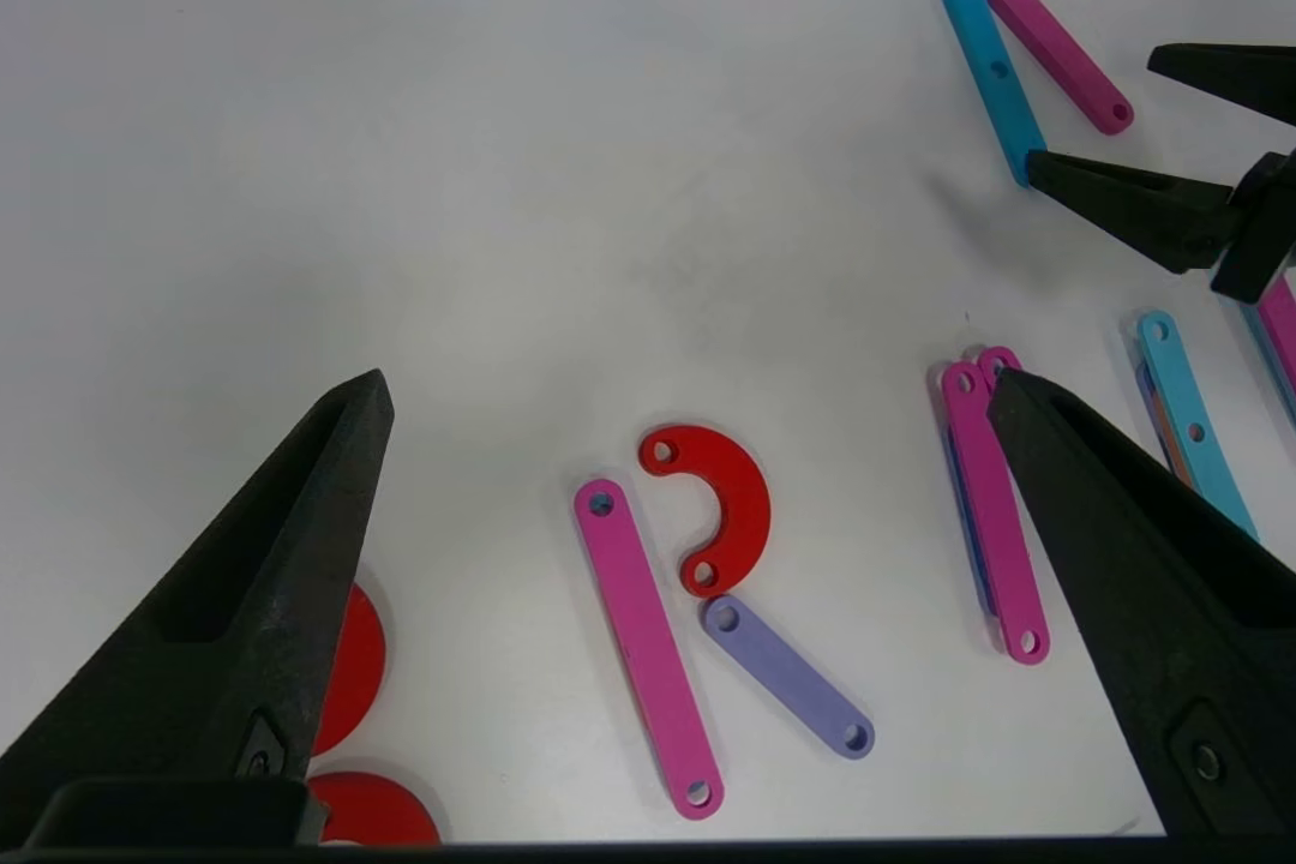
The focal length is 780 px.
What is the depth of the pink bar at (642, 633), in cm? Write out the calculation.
Actual size: about 13.2 cm
Endpoints: (592, 481), (704, 818)
Size in the image = sqrt((704 - 592)^2 + (818 - 481)^2) = 355 px
Depth = focal length * actual size / size in the image = 780 * 13.2 / 355 = 29.0 cm
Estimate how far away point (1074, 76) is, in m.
0.379
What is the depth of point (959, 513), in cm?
33.6
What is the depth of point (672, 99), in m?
0.340
